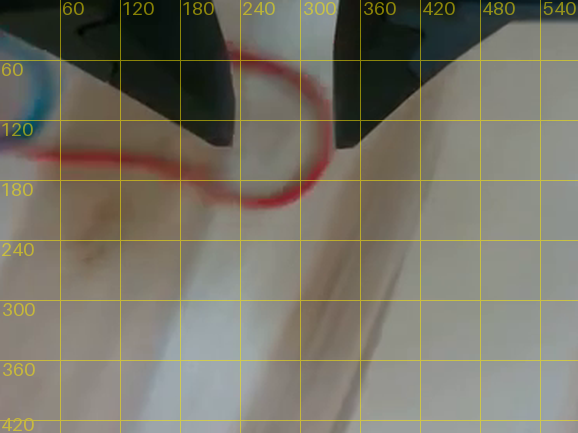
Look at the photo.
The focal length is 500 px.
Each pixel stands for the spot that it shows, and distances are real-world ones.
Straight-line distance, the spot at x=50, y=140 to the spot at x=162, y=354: 6 cm.
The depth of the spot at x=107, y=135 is 12 cm.
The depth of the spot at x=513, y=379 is 11 cm.
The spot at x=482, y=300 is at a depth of 11 cm.
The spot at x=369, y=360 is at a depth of 11 cm.
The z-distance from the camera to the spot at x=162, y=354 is 11 cm.
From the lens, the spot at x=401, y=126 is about 12 cm away.
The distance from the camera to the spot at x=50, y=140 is 12 cm.
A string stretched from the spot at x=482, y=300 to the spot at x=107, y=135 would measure 9 cm.
